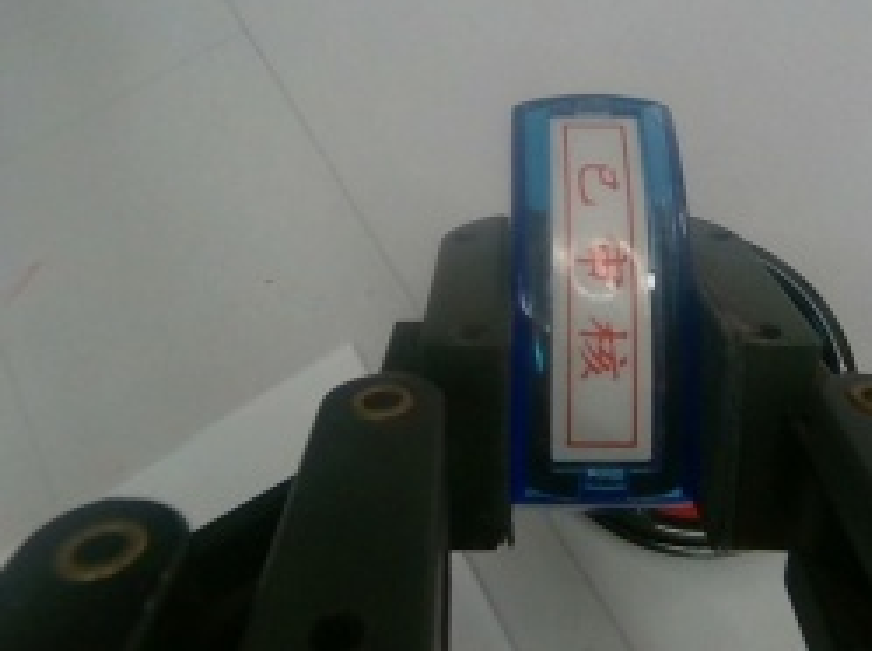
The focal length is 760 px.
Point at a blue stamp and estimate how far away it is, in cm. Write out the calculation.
Location: (604, 299)
Opposite edges: (605, 96), (605, 505)
Size in pixels = 505 - 96 = 409 px
True size ≈ 5.1 cm
Depth = focal length · true size / size in pixels = 760 · 5.1 / 409 = 9.5 cm
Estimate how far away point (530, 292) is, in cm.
9.0
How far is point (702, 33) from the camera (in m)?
0.21
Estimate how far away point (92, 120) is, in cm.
21.3
